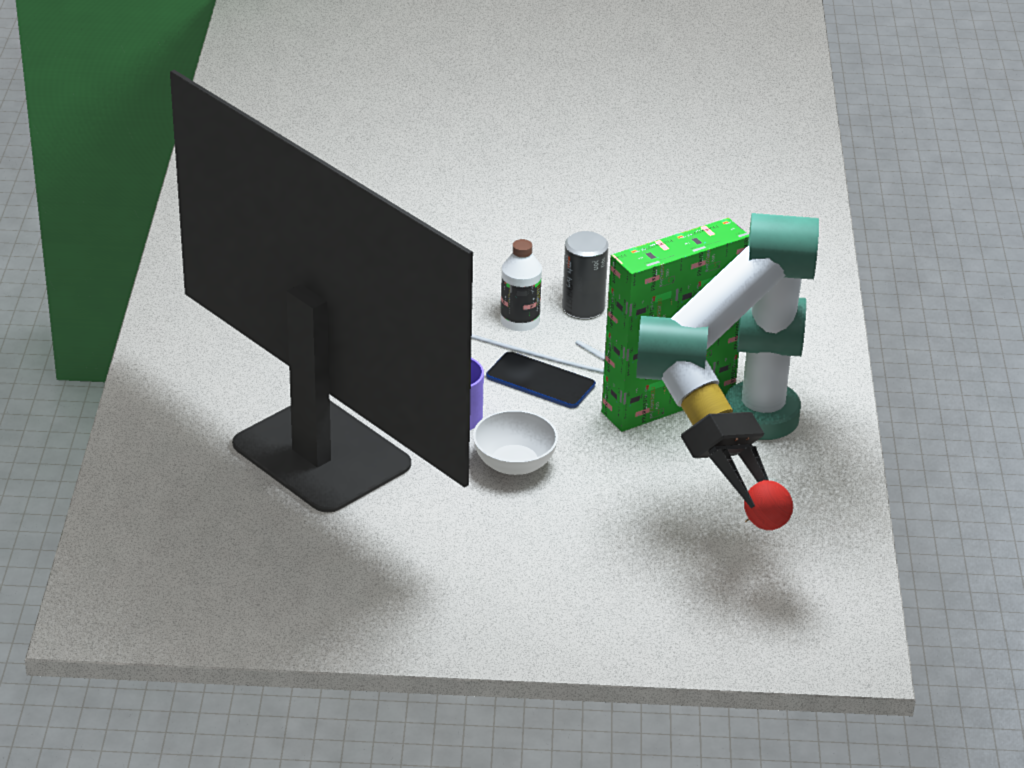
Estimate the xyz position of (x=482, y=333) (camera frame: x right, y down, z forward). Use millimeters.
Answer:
(-44, -76, 3674)

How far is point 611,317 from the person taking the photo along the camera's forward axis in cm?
341.2

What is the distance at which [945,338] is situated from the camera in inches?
208.12

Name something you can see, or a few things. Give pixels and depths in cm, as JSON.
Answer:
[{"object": "bowl", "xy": [515, 441], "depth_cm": 345.2}]

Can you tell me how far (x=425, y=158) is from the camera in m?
4.071

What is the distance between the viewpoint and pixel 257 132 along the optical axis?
3203 millimetres

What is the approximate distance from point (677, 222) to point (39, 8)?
138.1cm

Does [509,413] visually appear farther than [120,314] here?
No

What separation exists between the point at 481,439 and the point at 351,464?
186 mm

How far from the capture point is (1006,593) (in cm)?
462.3

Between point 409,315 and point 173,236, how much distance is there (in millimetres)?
864

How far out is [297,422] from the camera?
3.380 m

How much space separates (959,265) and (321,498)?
100.72 inches

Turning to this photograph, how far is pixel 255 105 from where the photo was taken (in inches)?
165.20

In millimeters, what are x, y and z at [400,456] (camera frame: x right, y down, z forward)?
(-156, 101, 3415)

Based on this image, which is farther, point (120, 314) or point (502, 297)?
point (120, 314)

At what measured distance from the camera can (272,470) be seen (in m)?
3.383

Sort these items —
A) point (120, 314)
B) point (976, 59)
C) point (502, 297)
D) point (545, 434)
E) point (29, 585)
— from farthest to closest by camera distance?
point (976, 59) → point (120, 314) → point (29, 585) → point (502, 297) → point (545, 434)
